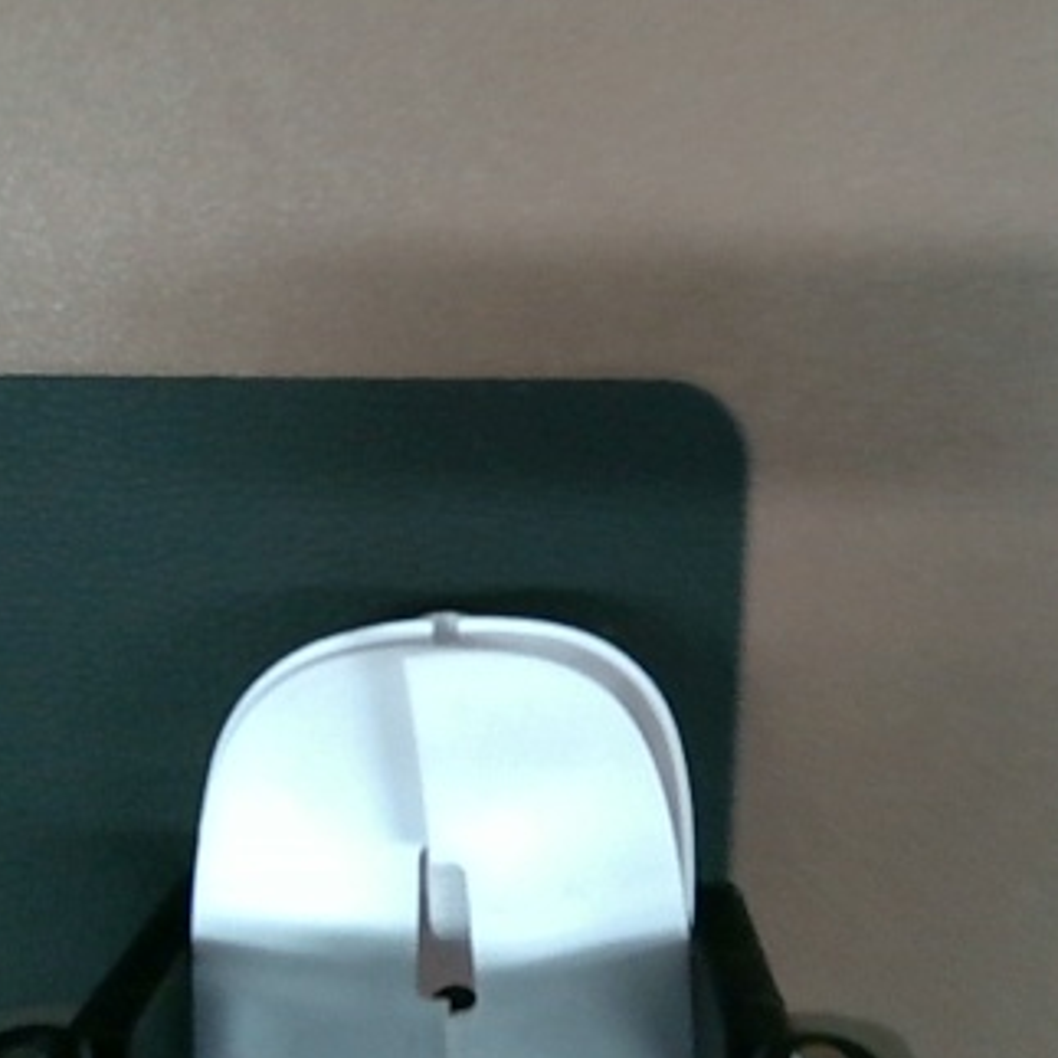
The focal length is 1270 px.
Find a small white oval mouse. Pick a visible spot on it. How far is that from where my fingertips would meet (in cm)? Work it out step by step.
Where the fingertips would meet: at (454, 988), depth: about 16.4 cm
Small white oval mouse: at (440, 912), depth: about 13.3 cm
Forward = object depth - fingertip depth = 13.3 - 16.4 = -3.1 cm
Right of the fingertips: about 0.0 cm
Down from the fingertips: about -2.0 cm
Distance = sqrt(forward^2 + right^2 + down^2) = sqrt((-3.1)^2 + 0.0^2 + (-2.0)^2) = 3.7 cm
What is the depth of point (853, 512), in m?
0.166
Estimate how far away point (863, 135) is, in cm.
15.8
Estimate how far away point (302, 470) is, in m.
0.160
